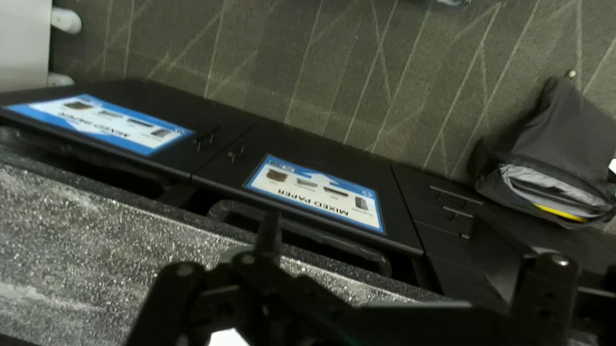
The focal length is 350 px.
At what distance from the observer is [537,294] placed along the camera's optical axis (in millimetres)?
91

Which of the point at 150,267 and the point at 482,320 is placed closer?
the point at 482,320

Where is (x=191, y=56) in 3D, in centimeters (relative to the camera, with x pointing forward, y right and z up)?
(123.9, -41.3, 41.7)

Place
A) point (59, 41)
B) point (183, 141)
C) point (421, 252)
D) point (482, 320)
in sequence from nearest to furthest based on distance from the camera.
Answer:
point (482, 320), point (421, 252), point (183, 141), point (59, 41)

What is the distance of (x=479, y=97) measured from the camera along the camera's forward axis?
118.9 centimetres

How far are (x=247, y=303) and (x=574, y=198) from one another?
1240 millimetres

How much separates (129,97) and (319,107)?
600 millimetres

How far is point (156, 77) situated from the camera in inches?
50.31

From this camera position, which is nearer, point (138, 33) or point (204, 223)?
point (204, 223)

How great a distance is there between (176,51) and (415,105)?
2.797ft

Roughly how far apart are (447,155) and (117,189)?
1.087 m

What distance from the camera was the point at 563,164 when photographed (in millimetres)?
1094

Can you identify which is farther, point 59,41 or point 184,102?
point 59,41

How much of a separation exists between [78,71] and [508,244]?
1.558 meters

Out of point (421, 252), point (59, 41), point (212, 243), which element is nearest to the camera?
point (212, 243)

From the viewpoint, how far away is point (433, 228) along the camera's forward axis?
2.512ft

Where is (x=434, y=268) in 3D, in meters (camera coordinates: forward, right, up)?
(0.604, 0.213, -0.161)

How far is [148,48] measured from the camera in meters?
1.247

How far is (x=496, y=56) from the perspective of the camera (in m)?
1.144

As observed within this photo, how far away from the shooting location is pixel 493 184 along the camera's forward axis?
1.098 metres

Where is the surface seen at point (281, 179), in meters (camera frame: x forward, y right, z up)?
(0.763, -0.061, -0.009)

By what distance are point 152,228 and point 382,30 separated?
97.0 centimetres

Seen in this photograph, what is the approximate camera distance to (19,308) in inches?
21.97
